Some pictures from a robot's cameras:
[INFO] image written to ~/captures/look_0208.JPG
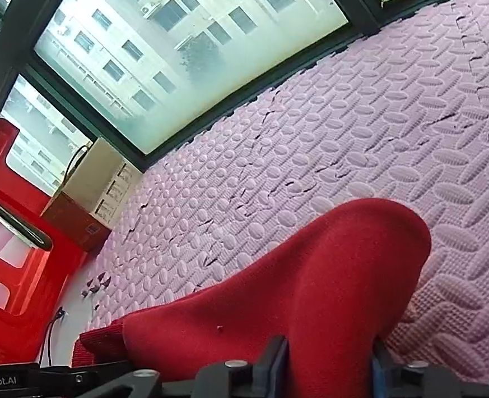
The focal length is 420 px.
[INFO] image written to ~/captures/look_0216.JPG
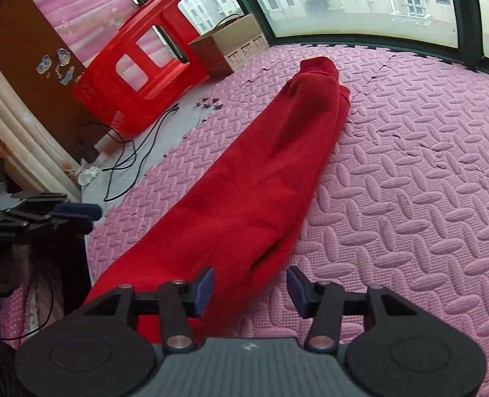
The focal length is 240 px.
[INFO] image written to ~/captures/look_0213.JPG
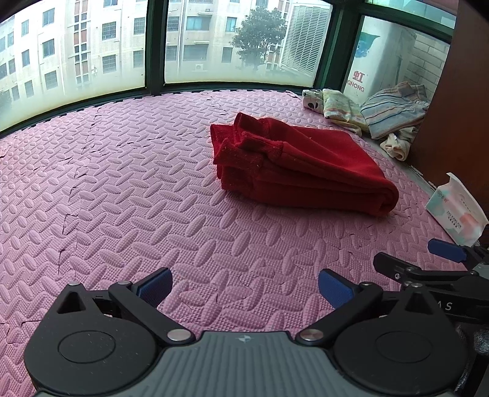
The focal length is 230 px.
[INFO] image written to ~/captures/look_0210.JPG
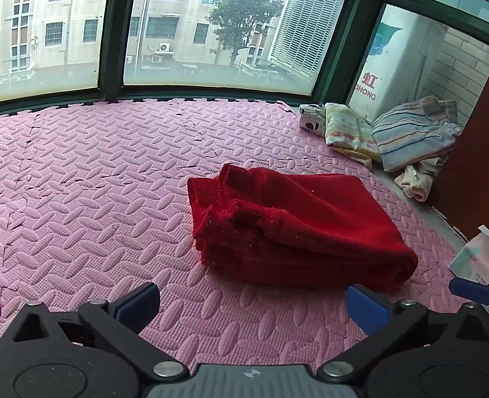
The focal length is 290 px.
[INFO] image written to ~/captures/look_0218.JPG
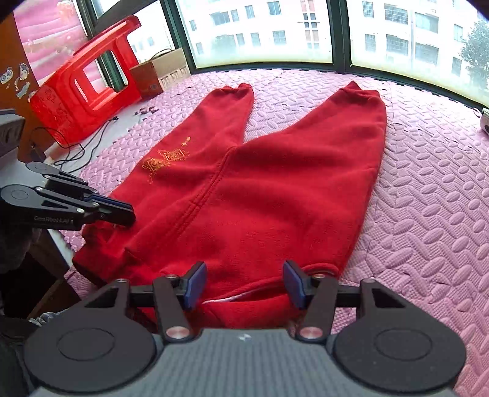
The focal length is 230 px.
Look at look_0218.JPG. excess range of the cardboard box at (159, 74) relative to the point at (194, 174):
37 cm
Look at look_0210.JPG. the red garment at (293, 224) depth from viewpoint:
25 cm
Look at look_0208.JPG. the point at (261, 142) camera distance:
53 cm
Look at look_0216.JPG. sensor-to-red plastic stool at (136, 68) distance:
90 cm
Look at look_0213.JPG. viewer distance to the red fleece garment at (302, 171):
24 cm
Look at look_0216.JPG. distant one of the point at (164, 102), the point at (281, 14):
The point at (164, 102)
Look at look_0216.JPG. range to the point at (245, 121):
41 cm
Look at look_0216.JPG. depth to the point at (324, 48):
49 cm
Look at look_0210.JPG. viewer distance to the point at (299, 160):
52 cm
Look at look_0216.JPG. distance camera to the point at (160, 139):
57 cm
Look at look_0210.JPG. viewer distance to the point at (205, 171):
42 cm
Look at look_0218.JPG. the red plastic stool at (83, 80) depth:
77 cm
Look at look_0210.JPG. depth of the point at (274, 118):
66 cm
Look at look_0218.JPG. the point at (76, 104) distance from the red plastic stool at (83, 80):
42 cm
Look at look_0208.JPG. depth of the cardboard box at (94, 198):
82 cm
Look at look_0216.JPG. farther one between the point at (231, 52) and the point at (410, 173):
The point at (231, 52)
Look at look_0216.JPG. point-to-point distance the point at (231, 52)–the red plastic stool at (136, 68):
56 cm
